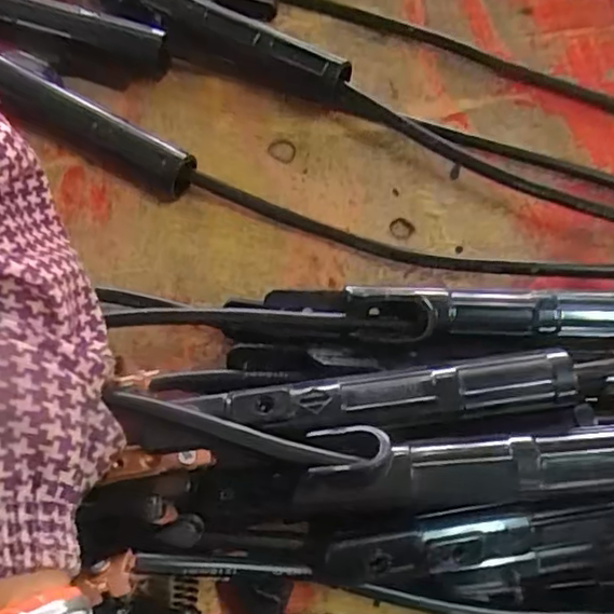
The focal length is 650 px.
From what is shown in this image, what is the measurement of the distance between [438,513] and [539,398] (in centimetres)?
6.8

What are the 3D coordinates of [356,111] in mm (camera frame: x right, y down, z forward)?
(33, -131, 443)

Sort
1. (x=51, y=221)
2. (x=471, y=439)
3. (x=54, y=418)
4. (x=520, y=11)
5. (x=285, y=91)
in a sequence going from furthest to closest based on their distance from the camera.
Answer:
(x=520, y=11), (x=285, y=91), (x=51, y=221), (x=471, y=439), (x=54, y=418)

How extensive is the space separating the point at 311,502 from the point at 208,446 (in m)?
0.050

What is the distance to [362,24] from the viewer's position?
0.482 metres

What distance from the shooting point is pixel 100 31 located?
0.444 meters

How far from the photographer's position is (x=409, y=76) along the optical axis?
18.50 inches

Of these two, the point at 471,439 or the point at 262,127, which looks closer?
the point at 471,439

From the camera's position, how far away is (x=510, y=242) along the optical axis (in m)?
0.410

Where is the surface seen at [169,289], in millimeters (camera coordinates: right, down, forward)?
(-83, -10, 394)

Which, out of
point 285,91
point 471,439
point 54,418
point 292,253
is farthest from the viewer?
point 285,91

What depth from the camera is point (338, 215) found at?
42.1cm

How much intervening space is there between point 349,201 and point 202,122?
0.374ft

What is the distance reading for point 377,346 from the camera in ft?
1.049

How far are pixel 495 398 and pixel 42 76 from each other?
343mm

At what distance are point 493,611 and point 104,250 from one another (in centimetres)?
29.2

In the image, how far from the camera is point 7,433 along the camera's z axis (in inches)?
8.80

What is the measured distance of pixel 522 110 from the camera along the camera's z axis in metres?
0.455

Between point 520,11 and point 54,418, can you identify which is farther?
point 520,11

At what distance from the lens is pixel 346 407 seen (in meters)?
0.287

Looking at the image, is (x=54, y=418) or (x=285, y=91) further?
(x=285, y=91)

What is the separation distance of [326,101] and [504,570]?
30.5 centimetres

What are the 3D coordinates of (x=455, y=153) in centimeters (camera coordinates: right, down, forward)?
(9.2, -9.5, 40.8)
